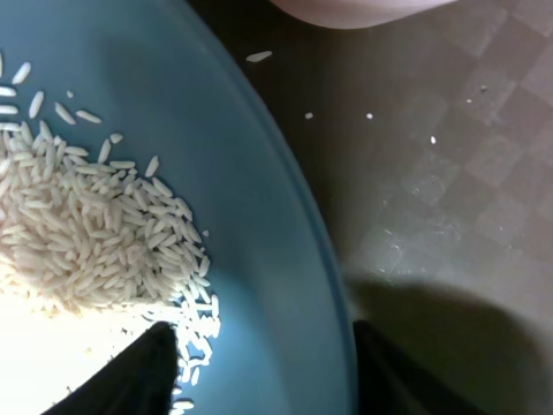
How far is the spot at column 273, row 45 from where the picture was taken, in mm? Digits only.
96

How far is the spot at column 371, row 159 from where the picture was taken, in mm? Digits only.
104

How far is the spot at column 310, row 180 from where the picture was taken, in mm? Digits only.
105

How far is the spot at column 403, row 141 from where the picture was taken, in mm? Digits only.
103

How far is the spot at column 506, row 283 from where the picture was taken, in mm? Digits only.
114

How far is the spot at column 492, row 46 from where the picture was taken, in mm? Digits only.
98

